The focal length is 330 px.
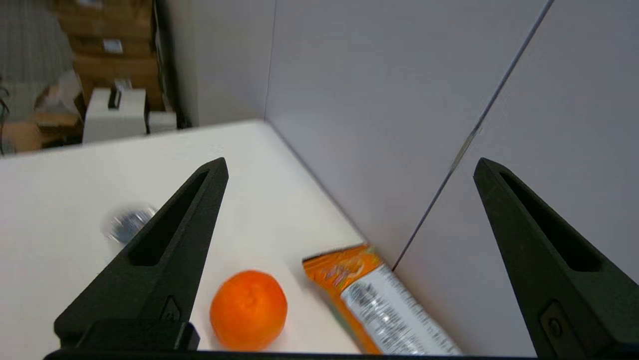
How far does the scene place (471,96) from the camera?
33.0cm

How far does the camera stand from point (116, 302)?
68 millimetres

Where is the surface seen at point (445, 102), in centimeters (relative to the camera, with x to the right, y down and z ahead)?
(17.3, -10.0, 35.5)

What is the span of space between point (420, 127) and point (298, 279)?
244 millimetres

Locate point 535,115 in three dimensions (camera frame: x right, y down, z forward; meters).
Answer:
(0.223, -0.069, 0.280)

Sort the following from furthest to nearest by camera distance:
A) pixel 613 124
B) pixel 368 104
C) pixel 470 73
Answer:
1. pixel 368 104
2. pixel 470 73
3. pixel 613 124

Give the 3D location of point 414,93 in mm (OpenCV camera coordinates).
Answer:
(150, -120, 388)

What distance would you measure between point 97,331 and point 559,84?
355 millimetres

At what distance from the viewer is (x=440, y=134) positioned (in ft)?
1.21

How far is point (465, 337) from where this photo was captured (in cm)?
37.6

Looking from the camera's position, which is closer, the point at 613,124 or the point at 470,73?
the point at 613,124

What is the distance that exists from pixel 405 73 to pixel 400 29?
5.4 cm

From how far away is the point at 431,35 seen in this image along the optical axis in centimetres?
35.3

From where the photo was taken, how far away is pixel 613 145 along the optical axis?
0.24 meters

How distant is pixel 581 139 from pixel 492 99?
0.08m

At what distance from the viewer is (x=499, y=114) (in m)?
0.31

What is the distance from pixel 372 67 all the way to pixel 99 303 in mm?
441

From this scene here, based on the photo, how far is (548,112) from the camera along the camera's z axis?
0.888 feet

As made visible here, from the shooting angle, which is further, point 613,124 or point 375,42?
point 375,42

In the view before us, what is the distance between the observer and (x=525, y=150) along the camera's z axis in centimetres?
29.1

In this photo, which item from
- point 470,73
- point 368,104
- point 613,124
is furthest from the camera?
point 368,104

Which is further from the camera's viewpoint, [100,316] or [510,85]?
[510,85]
